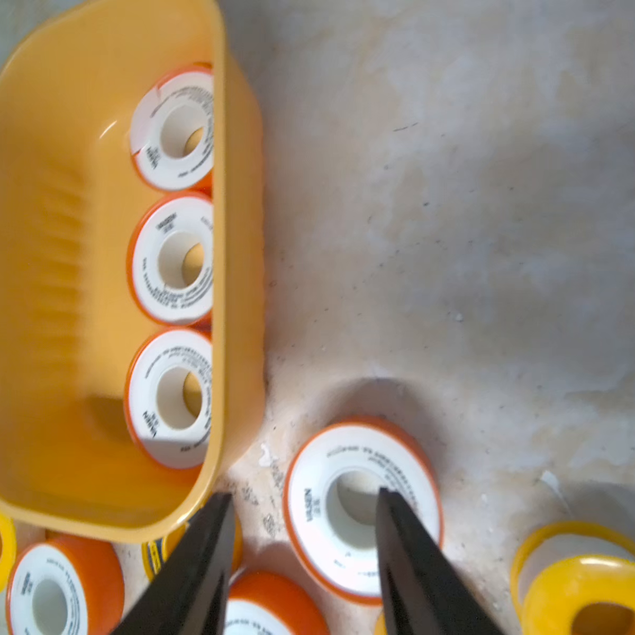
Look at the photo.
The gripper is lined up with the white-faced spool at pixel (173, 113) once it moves 0.071m to the left and 0.092m up.
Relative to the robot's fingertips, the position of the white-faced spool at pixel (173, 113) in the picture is higher.
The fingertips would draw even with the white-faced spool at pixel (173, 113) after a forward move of 0.175m.
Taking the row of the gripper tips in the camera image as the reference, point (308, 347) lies above it.
